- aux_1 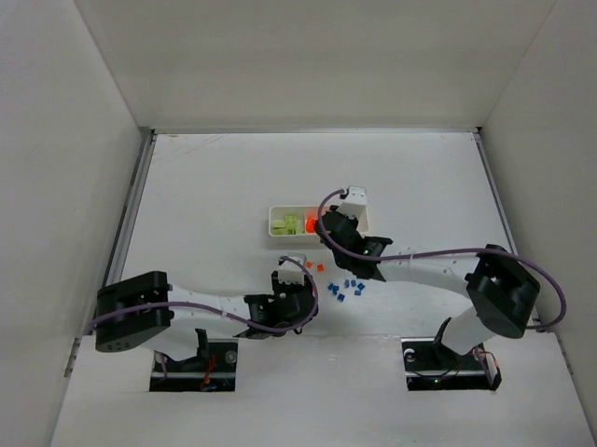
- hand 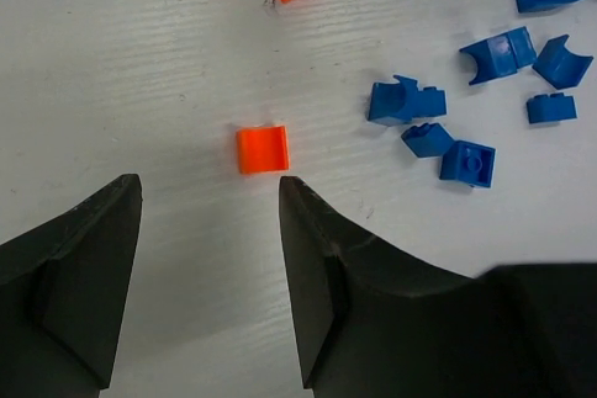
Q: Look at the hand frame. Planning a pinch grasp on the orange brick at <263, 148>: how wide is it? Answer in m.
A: Around 0.019 m.
